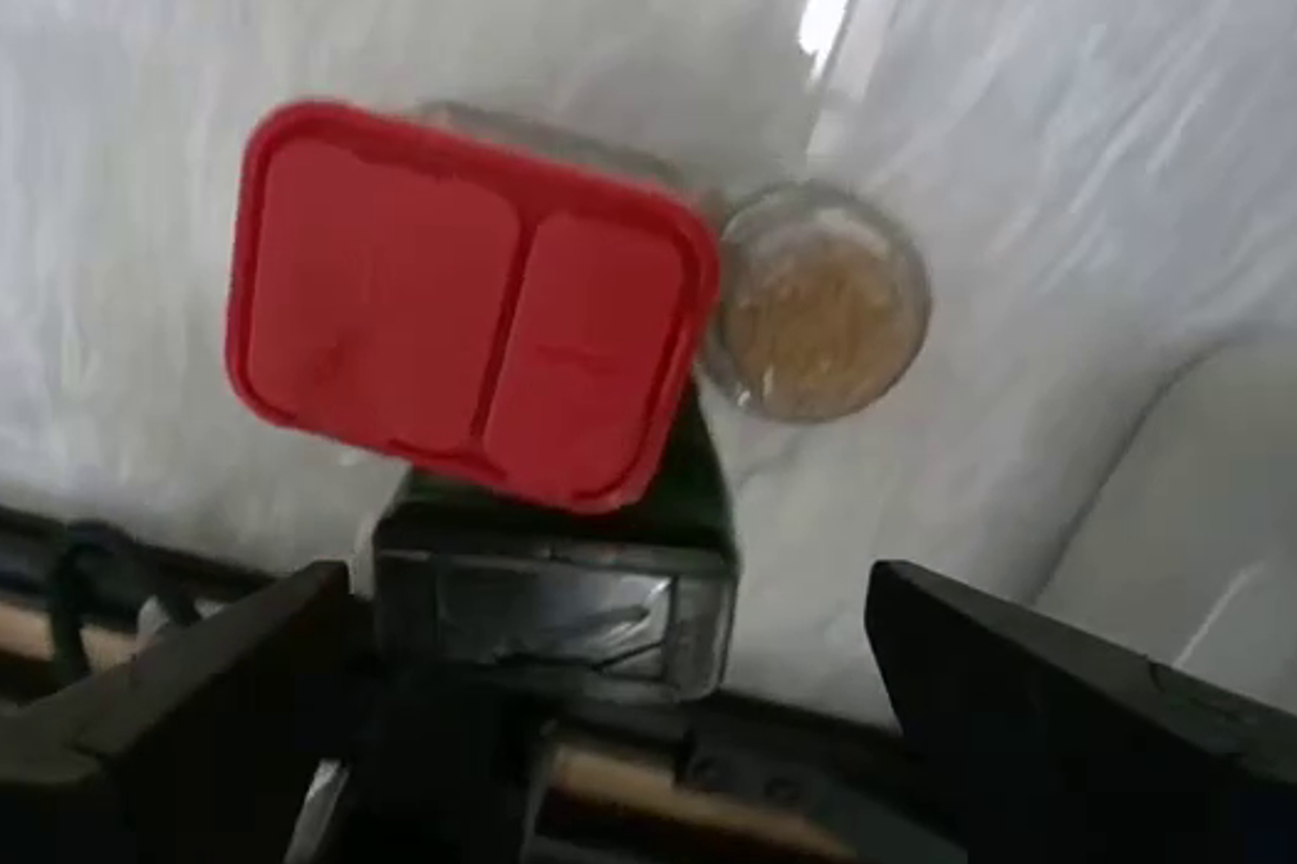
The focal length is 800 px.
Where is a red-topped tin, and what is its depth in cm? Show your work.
Pixel: (473, 285)
Edge pixels: (236, 243), (688, 372)
Apparent size = sqrt((688 - 236)^2 + (372 - 243)^2) = 470 px
Physical size ≈ 6.3 cm
Depth = focal length * physical size / apparent size = 800 * 6.3 / 470 = 10.7 cm
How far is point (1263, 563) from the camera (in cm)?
14.1
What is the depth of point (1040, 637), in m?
0.08
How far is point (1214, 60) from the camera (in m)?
0.16
